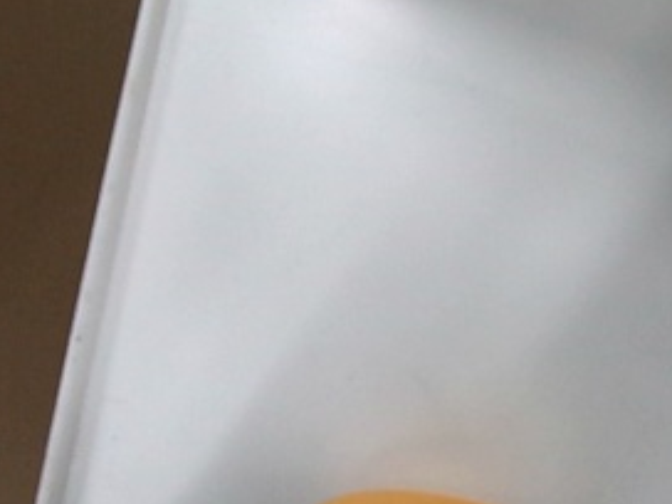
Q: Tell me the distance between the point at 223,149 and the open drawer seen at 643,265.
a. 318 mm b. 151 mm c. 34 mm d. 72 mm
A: d. 72 mm
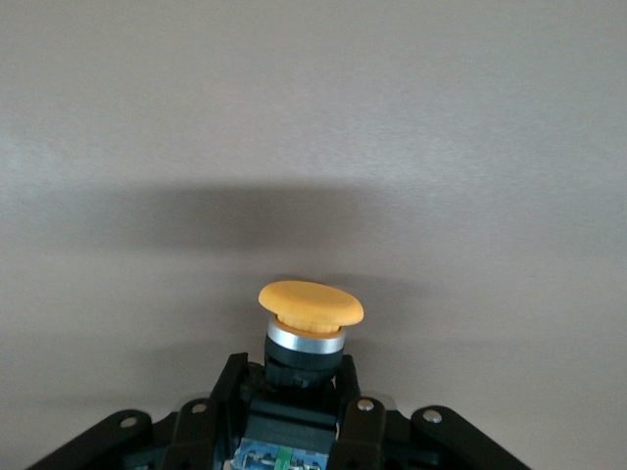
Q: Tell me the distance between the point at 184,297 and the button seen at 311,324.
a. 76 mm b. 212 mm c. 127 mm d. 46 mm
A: a. 76 mm
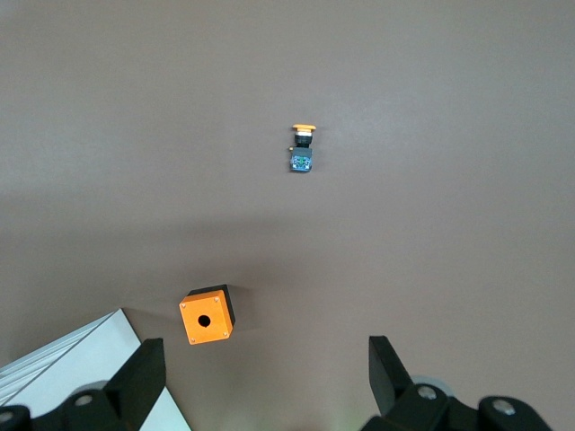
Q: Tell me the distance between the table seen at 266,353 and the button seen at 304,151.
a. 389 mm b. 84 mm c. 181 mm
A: a. 389 mm
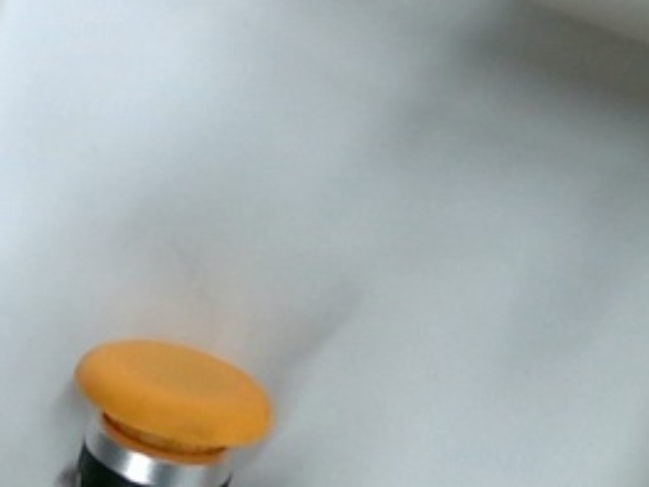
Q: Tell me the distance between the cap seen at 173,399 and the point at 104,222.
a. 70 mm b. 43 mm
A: b. 43 mm
